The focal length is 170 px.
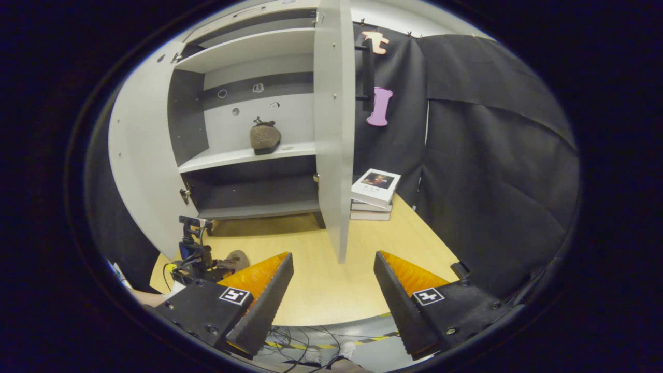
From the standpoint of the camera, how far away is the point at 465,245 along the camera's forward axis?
0.722m

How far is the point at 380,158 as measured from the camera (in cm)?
102.0

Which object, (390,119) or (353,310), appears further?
(390,119)

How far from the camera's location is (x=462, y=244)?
0.745m

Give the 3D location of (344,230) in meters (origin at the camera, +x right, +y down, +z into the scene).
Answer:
(0.020, 0.081, 0.283)

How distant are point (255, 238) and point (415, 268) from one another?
0.563 metres

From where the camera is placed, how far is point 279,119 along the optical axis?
602 millimetres

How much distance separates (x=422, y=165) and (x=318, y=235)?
0.953m

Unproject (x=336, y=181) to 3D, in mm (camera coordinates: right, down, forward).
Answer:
(6, -16, 252)

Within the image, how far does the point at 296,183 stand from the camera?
0.655 m

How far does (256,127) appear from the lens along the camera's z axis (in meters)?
0.371

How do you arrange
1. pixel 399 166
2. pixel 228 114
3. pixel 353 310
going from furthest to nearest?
pixel 399 166 > pixel 228 114 > pixel 353 310

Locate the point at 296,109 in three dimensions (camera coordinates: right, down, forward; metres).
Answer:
(-0.151, -0.378, 0.594)

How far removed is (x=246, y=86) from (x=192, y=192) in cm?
51.4

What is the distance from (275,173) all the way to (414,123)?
0.916 metres

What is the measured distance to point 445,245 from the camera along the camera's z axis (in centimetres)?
48.2

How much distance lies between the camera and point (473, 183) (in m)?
0.667

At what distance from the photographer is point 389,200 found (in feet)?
2.028

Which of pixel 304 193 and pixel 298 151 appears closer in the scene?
pixel 298 151

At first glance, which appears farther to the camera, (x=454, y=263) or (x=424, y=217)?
(x=424, y=217)

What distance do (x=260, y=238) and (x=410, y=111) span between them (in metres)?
1.134

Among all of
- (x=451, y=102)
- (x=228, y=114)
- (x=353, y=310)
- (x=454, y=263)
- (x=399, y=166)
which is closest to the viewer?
(x=353, y=310)

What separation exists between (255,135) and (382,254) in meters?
0.411
